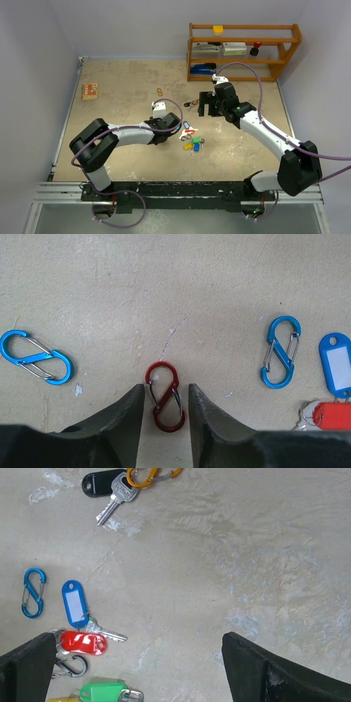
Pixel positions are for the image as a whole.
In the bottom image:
What's the z-distance of the black-tagged key seen at (100, 482) from the camera, in inches? Return JSON.
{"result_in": 10.7}
Given the gripper's current pointing direction, how far ahead of the fingertips is the orange carabiner seen at (154, 468), in inches? Return JSON.
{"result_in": 7.0}
On which side, left or right, of the fingers is the black-tagged key seen at (100, 482)? Return JSON.
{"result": "left"}
Must the jaws be moved left so they line up with the orange carabiner seen at (154, 468)? Return JSON.
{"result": false}
